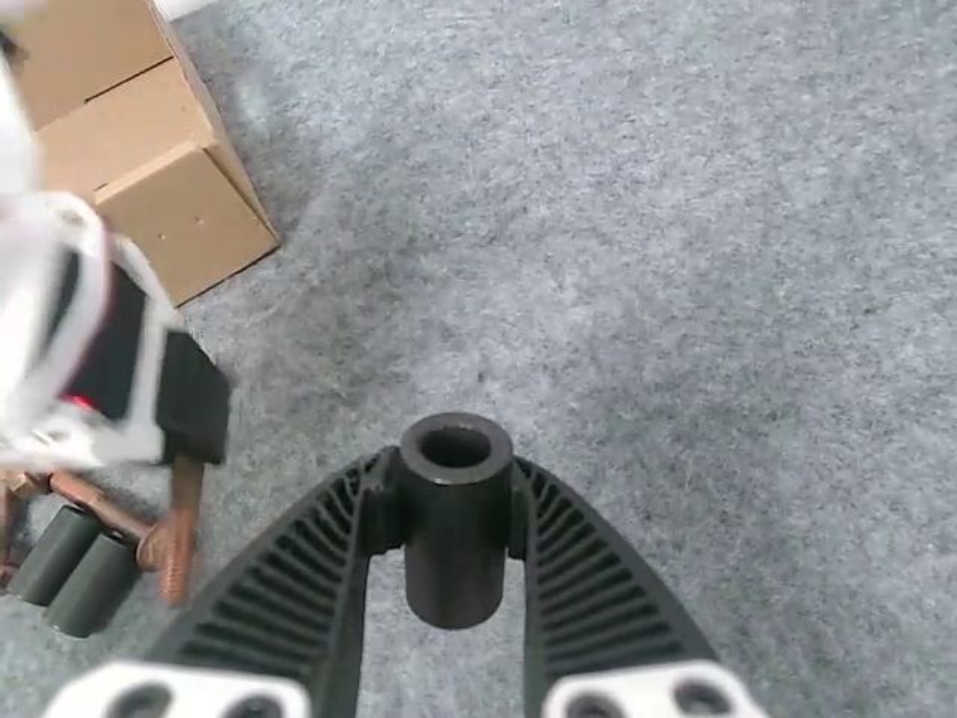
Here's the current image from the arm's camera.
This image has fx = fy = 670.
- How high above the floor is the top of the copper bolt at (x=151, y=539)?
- 0.016 meters
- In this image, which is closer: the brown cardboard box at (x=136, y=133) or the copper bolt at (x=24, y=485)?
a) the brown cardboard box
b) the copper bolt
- b
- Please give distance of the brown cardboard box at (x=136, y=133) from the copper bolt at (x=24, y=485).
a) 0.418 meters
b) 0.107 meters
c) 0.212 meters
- c
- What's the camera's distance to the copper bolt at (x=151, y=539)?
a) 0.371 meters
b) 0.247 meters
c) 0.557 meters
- b
